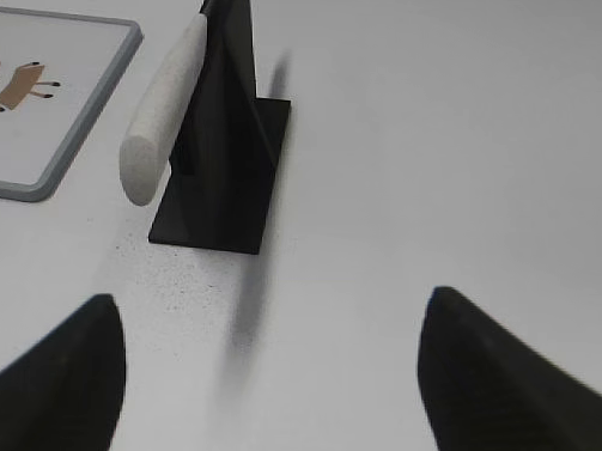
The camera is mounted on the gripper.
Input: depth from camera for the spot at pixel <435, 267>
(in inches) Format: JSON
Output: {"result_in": 15.5}
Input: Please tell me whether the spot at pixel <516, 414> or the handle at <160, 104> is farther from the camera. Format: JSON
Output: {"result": "handle at <160, 104>"}
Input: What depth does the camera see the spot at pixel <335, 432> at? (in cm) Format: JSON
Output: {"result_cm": 32.7}
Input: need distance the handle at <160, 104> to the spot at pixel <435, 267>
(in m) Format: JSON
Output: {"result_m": 0.213}
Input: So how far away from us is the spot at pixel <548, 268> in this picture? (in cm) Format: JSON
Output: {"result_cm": 39.2}
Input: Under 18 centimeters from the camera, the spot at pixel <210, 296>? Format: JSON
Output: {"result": false}
